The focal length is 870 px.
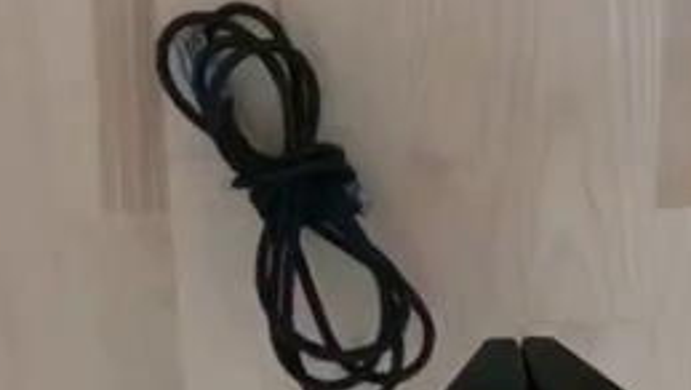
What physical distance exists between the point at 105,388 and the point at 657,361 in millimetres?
223

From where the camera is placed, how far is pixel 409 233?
33.1 cm

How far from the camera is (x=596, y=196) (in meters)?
0.318

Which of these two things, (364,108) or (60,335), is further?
(60,335)

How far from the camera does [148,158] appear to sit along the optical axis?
13.39 inches

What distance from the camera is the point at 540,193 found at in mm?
321

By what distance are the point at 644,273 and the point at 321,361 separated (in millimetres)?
131

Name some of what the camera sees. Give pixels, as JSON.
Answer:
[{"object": "loose black tangled cable", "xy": [292, 209]}]

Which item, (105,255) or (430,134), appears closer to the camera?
(430,134)

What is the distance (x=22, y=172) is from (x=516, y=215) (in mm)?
191

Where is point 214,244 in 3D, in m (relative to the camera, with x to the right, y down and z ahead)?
(-0.050, 0.020, 0.343)

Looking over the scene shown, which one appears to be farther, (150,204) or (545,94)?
(150,204)

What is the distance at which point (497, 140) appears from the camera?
0.319m

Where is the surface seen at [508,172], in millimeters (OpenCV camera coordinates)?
(62, -8, 321)

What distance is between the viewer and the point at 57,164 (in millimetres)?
346

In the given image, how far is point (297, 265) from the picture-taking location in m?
0.331

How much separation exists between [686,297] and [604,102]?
8.3 cm

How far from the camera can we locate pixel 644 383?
0.330 metres
